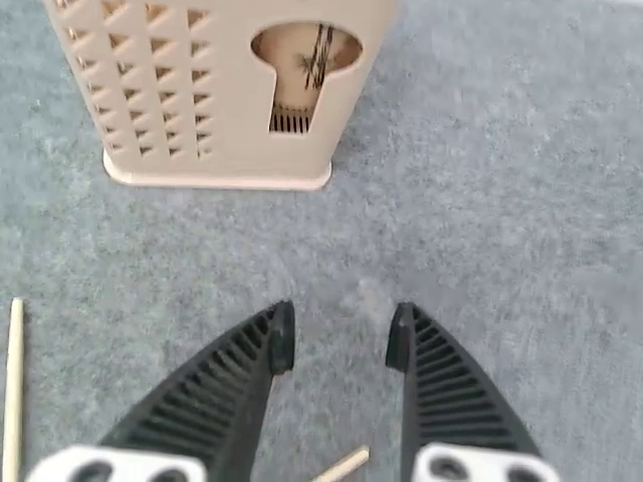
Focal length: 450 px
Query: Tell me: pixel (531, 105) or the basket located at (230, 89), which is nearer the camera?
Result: basket located at (230, 89)
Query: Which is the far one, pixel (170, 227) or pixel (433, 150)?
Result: pixel (433, 150)
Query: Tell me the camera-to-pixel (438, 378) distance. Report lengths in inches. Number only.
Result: 3.9
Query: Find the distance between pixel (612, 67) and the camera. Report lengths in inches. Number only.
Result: 17.7
